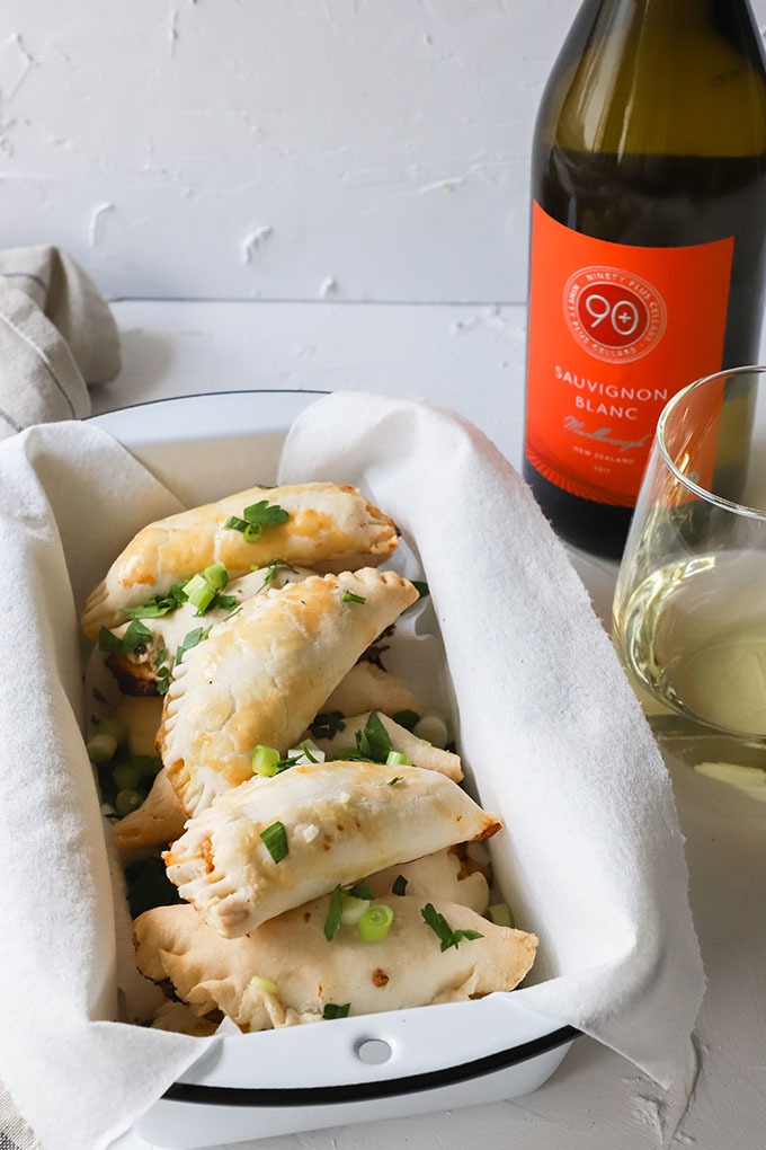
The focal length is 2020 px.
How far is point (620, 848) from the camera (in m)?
0.565
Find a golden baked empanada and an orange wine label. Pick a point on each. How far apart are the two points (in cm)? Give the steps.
Golden baked empanada: pixel (328, 969), depth: about 56.1 cm
Orange wine label: pixel (613, 351), depth: about 69.1 cm
Offset in the image plane: about 20.9 cm
Depth offset = 69.1 - 56.1 = 13.0 cm
Total distance = sqrt(offset in the image plane^2 + depth offset^2) = sqrt(20.9^2 + 13.0^2) = 24.6 cm
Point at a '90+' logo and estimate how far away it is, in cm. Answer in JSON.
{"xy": [613, 312], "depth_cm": 68.2}
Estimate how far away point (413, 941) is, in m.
0.570
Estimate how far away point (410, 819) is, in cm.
57.8
